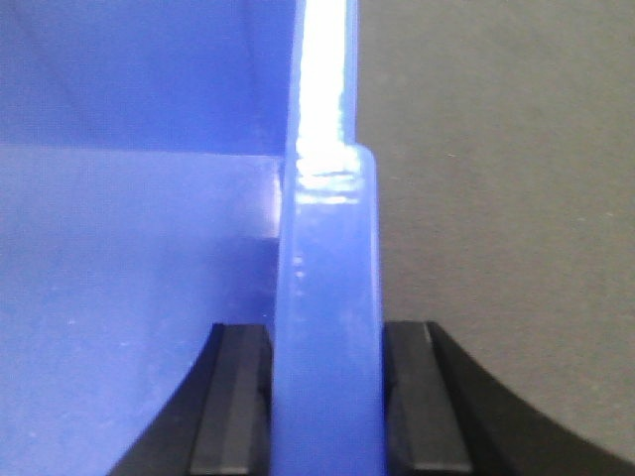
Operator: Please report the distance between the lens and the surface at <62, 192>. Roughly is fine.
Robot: 310 millimetres.
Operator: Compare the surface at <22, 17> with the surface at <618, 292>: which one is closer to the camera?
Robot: The surface at <22, 17>.
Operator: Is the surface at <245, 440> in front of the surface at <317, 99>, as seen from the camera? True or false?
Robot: True.
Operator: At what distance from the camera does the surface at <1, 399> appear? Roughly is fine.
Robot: 220 millimetres.
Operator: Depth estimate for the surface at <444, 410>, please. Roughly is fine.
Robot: 86 millimetres.
